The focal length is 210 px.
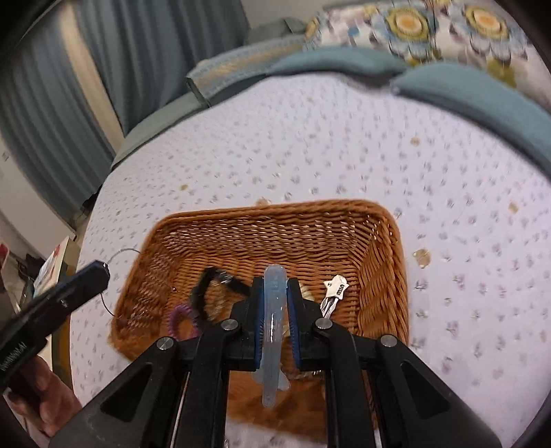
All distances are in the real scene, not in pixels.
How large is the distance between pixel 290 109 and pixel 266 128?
12.4 cm

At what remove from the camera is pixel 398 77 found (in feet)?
1.281

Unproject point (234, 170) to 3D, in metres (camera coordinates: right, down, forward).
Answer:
(-0.077, -0.113, 0.394)

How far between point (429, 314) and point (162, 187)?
54.7 cm

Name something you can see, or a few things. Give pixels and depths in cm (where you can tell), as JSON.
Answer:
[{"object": "translucent light-blue hair clip", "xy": [274, 321], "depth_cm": 11.1}, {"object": "silver star clip", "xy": [335, 288], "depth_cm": 18.1}, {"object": "purple coil tie", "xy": [183, 321]}, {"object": "black hair tie", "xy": [203, 289]}]

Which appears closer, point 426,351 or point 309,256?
point 426,351

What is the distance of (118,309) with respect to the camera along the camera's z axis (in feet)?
0.618

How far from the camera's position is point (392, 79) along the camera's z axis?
435 mm

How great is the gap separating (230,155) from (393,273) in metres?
0.404

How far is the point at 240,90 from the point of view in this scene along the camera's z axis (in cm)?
86.5

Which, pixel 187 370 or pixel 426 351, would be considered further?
pixel 426 351

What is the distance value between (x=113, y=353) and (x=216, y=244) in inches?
9.46

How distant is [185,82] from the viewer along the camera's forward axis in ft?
5.279

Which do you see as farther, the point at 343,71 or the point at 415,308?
the point at 343,71

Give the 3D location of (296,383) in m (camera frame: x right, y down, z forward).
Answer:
(0.019, 0.134, 0.148)

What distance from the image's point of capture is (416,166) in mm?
280

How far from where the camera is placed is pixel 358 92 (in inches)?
18.79

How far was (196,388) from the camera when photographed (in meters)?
0.046
